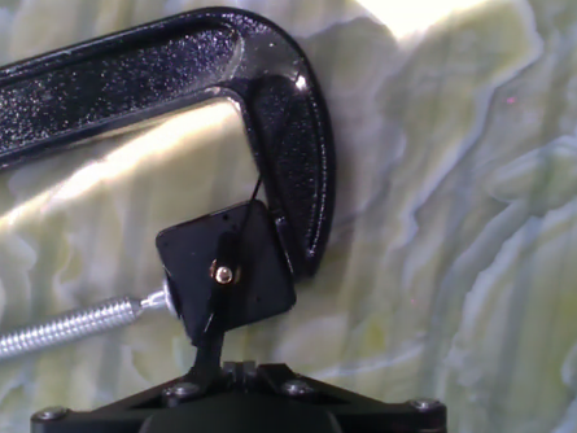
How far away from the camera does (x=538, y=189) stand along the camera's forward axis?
30.4 cm

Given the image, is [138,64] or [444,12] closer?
[138,64]

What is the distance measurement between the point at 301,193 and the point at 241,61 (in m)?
0.068

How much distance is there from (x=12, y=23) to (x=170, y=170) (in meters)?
0.103

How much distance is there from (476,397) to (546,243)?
86 millimetres

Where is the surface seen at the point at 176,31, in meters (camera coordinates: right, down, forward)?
(-0.052, -0.086, 0.269)

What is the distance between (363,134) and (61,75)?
147 mm

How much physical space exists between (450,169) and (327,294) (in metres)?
0.088

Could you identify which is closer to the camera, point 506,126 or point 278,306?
point 278,306

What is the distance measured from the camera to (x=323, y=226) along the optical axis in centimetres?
27.7

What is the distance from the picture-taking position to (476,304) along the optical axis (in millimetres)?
304

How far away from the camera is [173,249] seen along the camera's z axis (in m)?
0.263

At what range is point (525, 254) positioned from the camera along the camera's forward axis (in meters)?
0.305

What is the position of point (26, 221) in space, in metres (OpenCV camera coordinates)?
(-0.128, 0.002, 0.279)

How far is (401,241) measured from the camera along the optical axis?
299mm

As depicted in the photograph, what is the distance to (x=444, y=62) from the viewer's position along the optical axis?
0.296m

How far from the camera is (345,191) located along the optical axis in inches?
11.61

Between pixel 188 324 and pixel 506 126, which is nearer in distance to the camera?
pixel 188 324

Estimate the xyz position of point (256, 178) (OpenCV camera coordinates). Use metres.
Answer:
(-0.016, -0.019, 0.288)

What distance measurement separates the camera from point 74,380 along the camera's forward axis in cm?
28.6

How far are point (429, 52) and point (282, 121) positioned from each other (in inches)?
3.32
